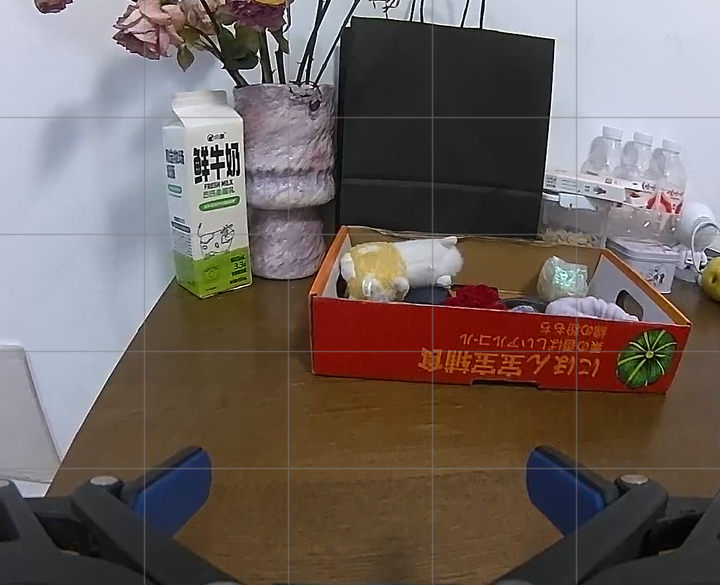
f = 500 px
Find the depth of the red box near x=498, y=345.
38.2 cm
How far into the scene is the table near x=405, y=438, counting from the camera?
33.8 cm
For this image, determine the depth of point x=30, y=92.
59.4 cm
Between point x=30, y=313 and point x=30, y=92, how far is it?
37.2 cm
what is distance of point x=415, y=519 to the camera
26.6 cm
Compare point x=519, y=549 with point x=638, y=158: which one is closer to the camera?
point x=519, y=549
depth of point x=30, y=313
72.2 cm
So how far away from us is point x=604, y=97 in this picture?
66.9 cm
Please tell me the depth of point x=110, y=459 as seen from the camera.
29.8 cm
